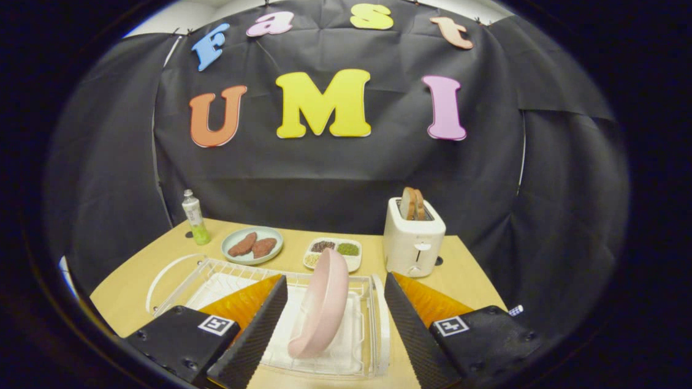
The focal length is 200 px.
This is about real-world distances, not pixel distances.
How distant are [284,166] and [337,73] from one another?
0.449 metres

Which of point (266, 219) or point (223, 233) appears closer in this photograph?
point (223, 233)

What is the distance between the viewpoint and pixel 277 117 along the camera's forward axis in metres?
0.639

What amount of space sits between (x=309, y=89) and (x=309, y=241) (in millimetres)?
609

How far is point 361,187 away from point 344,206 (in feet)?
0.346

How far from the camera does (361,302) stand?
35.8 centimetres

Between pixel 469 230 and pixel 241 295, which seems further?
pixel 469 230

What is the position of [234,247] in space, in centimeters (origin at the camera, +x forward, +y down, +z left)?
(52.4, 18.6, 34.7)

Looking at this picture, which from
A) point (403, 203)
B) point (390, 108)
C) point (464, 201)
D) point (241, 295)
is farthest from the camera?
point (464, 201)

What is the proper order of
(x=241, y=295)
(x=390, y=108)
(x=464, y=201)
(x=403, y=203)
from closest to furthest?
1. (x=241, y=295)
2. (x=403, y=203)
3. (x=390, y=108)
4. (x=464, y=201)

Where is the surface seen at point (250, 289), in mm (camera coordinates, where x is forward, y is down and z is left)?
(105, 72, 62)

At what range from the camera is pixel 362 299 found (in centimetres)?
36.5

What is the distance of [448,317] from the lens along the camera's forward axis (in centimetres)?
7.1

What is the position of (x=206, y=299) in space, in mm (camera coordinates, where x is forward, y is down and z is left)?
(297, 272, 315)

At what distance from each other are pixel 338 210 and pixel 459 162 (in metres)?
0.514

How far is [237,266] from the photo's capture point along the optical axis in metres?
0.367

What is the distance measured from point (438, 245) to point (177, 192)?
1.136 metres

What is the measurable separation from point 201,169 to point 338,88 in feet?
2.262

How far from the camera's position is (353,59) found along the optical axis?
1.839 ft

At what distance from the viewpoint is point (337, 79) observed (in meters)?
0.592

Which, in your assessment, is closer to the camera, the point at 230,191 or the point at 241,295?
the point at 241,295

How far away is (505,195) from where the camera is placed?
2.173ft

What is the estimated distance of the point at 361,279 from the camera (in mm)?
355
